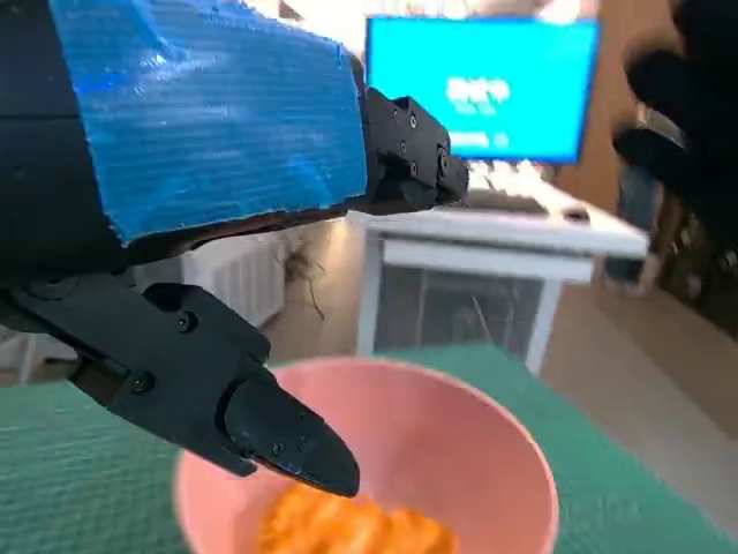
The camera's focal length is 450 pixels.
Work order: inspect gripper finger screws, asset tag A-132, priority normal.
<question>Checking: how far is point column 364, row 524 from my camera right now?</question>
<answer>23.6 cm</answer>
<question>What's farther from the viewpoint: the bowl at column 483, row 450 or the spot at column 346, row 529?</question>
<answer>the bowl</answer>
<question>What distance separates point column 321, row 326 from the camera?</question>
<answer>189.7 cm</answer>
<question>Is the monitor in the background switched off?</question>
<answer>No, its screen is lit up.</answer>
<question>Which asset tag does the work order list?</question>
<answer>A-132</answer>
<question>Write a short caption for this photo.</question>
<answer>Black robot gripper over a pink bowl</answer>
<question>Which object has the greater depth, point column 87, row 412 or point column 702, row 523?</question>
<answer>point column 87, row 412</answer>
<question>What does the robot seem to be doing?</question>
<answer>Reaching toward a container, perhaps to pick or place something</answer>
